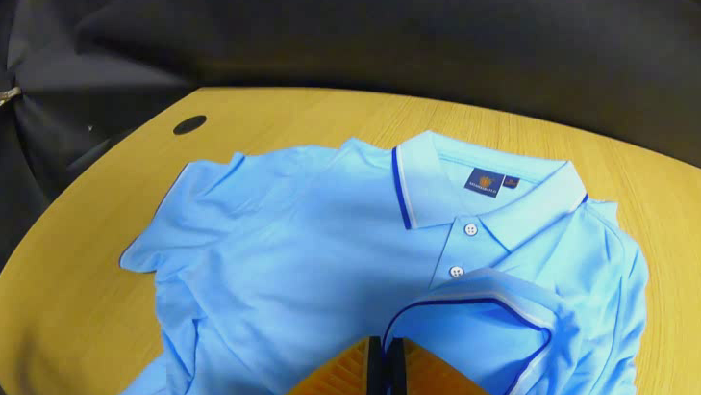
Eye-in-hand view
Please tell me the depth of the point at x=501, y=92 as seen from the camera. 31.1 cm
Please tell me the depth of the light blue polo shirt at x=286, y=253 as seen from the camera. 20.5 cm
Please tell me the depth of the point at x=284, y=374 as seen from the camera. 13.8 cm
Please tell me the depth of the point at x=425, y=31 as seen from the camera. 28.5 cm
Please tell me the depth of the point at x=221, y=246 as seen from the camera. 21.3 cm
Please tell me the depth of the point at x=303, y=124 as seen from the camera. 34.6 cm
